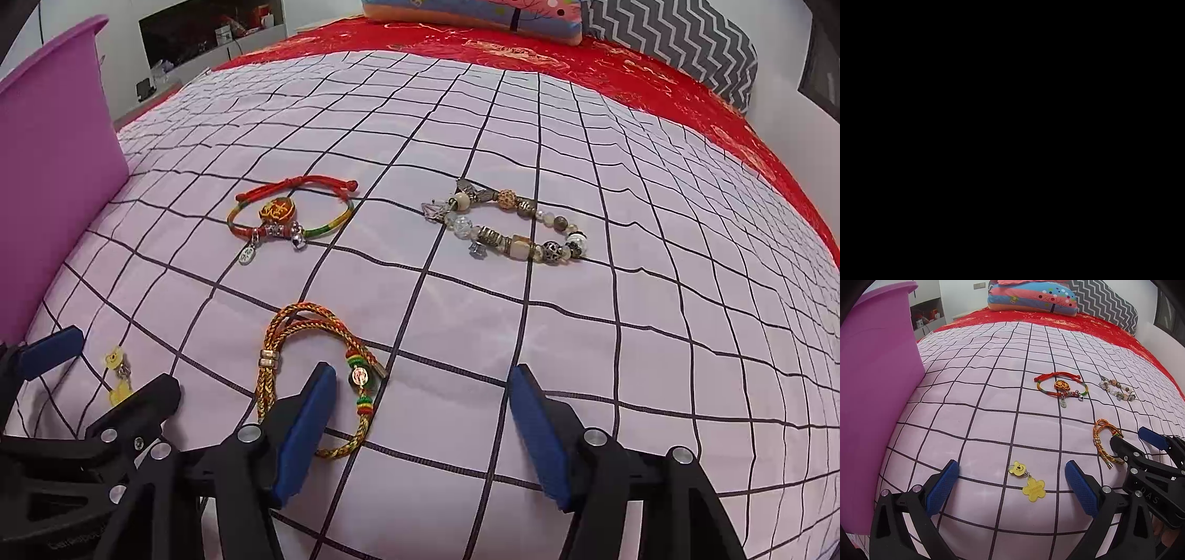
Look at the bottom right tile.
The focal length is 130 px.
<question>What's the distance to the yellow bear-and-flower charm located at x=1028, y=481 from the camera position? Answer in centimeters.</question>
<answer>10 centimeters</answer>
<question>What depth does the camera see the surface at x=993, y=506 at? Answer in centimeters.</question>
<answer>9 centimeters</answer>
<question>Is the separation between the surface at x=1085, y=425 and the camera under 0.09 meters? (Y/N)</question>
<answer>N</answer>
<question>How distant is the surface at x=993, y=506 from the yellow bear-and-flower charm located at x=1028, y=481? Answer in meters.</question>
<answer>0.04 meters</answer>
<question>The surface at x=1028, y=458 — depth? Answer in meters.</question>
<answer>0.11 meters</answer>
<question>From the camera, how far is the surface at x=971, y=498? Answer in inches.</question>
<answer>4 inches</answer>
